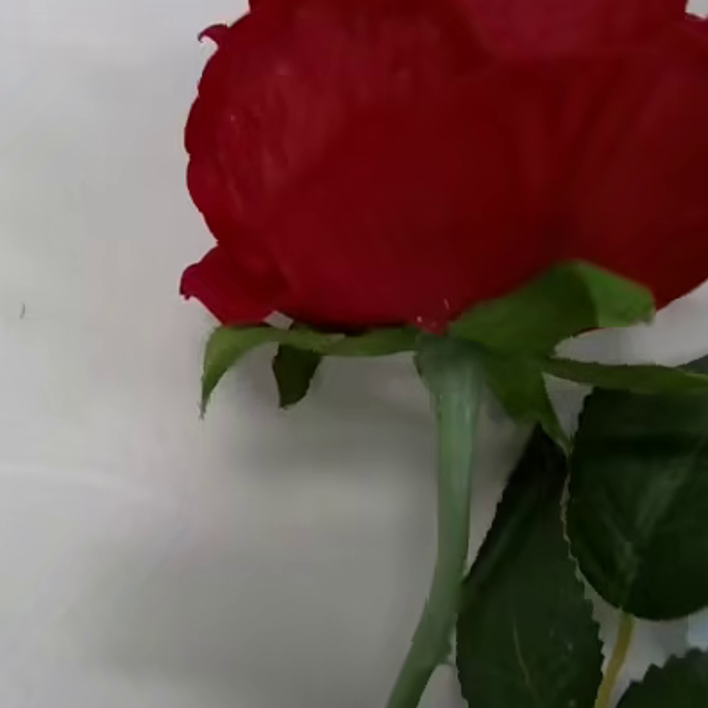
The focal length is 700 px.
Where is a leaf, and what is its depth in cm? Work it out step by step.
Location: (530, 653)
Edge pixels: (463, 607), (581, 584)
Apparent size = √((581 − 463)² + (607 − 584)²) = 120 px
Actual size ≈ 2.1 cm
Depth = focal length × actual size / apparent size = 700 × 2.1 / 120 = 12.2 cm
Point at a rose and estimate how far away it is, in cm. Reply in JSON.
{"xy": [410, 81], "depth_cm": 7.7}
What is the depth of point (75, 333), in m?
0.137
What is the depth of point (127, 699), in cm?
13.4
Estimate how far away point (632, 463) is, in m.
0.113
